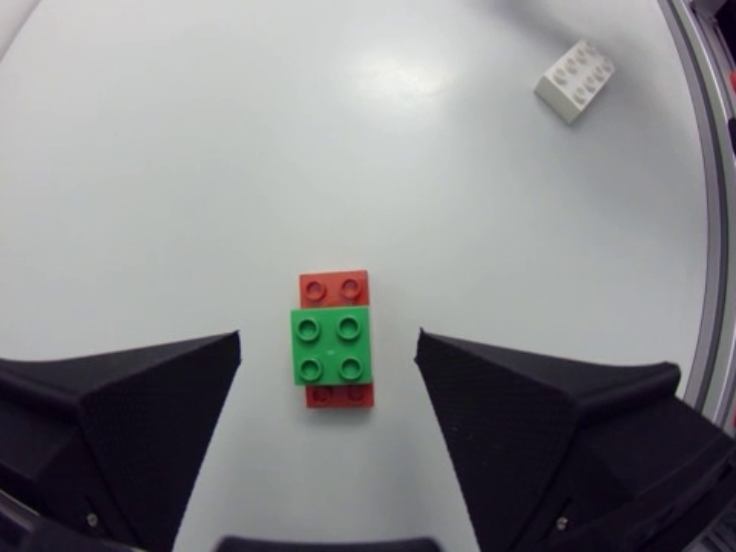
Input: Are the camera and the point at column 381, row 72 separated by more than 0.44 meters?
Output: No.
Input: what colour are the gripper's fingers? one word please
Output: black
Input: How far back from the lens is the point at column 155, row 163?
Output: Roughly 0.185 meters.
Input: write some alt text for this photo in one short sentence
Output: a robot gripper hovers over a small stack of toy bricks on a white surface, with another brick off to the side.
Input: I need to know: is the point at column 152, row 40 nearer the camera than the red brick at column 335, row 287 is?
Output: No.
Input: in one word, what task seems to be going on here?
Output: stacking
